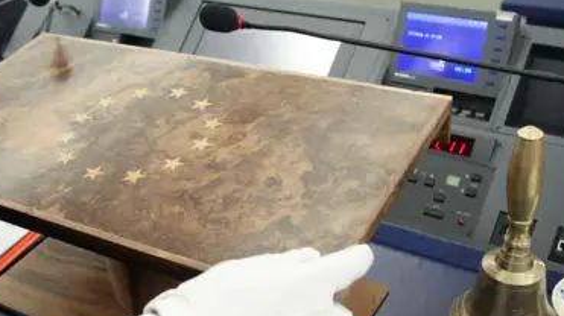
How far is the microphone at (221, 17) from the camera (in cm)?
94.9
